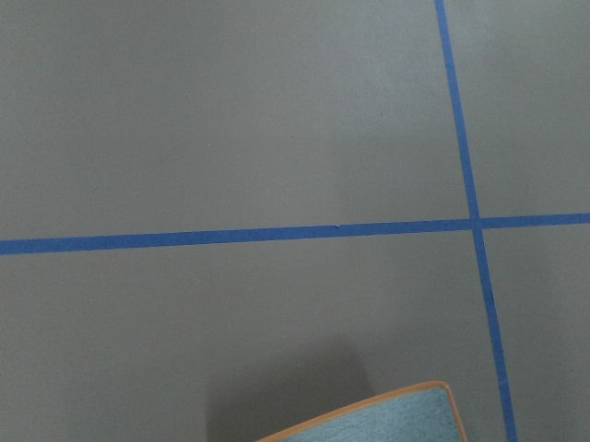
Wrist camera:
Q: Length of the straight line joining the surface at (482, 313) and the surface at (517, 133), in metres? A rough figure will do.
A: About 0.18 metres apart.
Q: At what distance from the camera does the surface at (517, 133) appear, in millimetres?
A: Estimated at 421 millimetres.
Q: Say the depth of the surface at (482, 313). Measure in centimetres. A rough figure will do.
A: That's 38 centimetres.
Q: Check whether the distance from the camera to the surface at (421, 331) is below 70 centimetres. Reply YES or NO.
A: YES
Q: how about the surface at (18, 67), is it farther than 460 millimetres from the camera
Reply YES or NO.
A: NO
